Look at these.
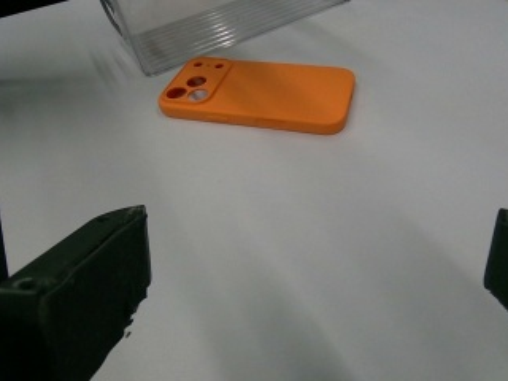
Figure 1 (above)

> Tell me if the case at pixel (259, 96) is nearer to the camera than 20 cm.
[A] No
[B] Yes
[A] No
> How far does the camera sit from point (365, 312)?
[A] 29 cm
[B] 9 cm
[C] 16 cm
[C] 16 cm
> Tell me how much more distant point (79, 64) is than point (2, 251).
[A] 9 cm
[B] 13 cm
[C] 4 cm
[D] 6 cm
[B] 13 cm
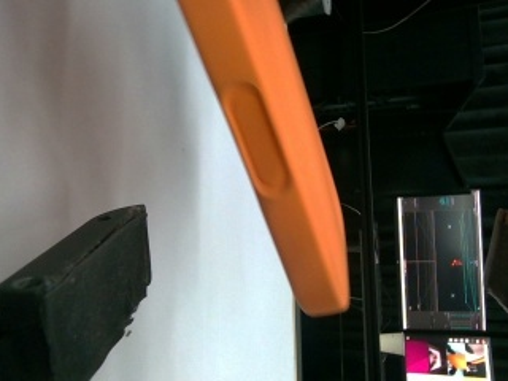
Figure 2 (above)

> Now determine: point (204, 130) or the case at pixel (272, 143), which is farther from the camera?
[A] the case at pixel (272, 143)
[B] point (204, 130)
[B] point (204, 130)
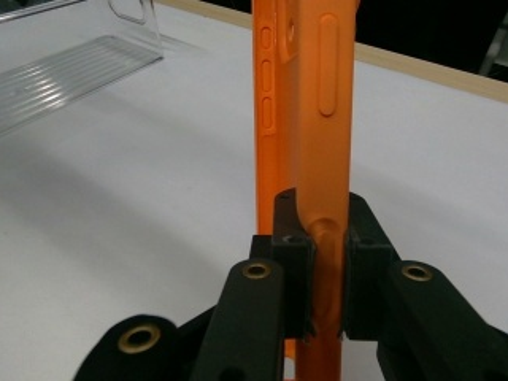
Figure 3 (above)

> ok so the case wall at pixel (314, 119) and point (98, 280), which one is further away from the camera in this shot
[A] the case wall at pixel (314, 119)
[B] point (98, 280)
[B] point (98, 280)
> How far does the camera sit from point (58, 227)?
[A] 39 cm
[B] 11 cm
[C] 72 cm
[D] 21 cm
[D] 21 cm
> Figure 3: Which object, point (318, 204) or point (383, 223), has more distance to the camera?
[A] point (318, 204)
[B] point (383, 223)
[B] point (383, 223)
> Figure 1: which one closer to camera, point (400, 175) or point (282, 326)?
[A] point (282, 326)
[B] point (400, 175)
[A] point (282, 326)
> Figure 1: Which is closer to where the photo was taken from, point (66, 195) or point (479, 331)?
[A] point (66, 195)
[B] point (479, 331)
[B] point (479, 331)
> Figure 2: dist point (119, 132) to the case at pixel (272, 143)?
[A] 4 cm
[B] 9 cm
[B] 9 cm
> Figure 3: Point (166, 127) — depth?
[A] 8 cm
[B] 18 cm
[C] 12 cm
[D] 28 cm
[D] 28 cm
